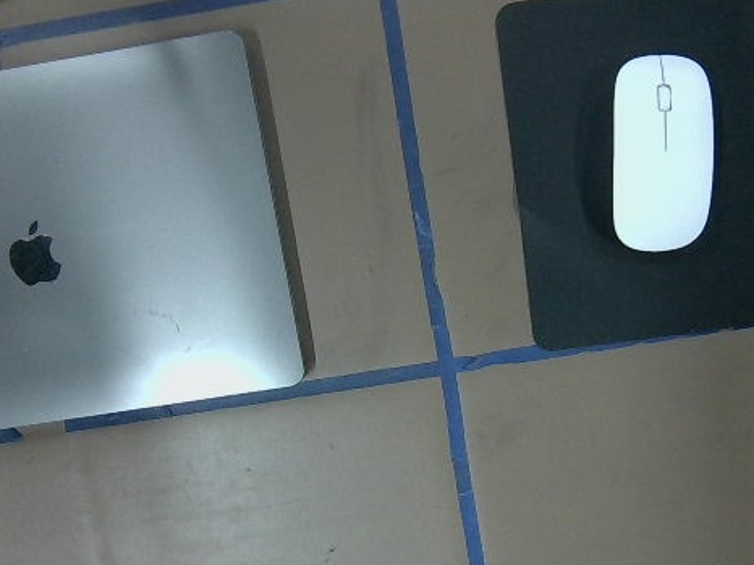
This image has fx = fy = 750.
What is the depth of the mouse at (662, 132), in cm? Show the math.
True span ≈ 11.3 cm
Edges: (662, 54), (662, 251)
Apparent span = 251 − 54 = 197 px
Distance from the camera = focal length × true span ÷ apparent span = 750 × 11.3 ÷ 197 = 43.0 cm
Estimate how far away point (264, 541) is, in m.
0.497
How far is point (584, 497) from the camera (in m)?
0.491
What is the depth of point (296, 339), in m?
0.470
